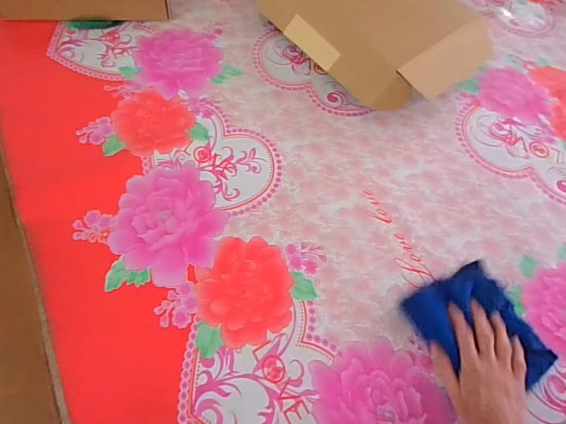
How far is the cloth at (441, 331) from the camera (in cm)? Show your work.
Endpoints: (439, 278), (529, 389)
Real size ≈ 19.9 cm
Apparent size = √((529 − 439)² + (389 − 278)²) = 143 px
Focal length ≈ 380 px
Depth = focal length × real size / apparent size = 380 × 19.9 / 143 = 52.9 cm
